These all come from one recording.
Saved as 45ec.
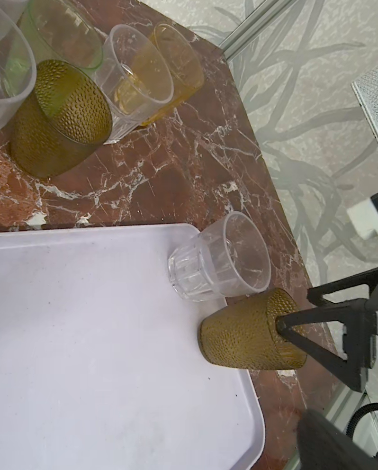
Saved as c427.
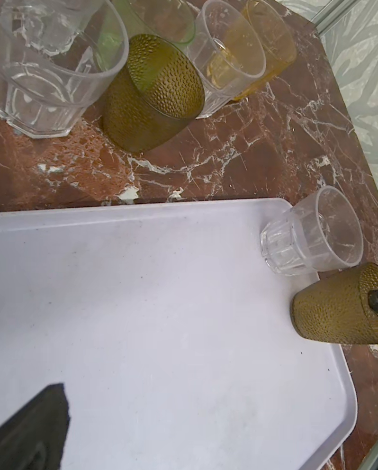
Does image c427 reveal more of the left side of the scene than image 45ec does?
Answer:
yes
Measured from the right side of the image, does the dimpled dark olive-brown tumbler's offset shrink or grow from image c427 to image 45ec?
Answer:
grow
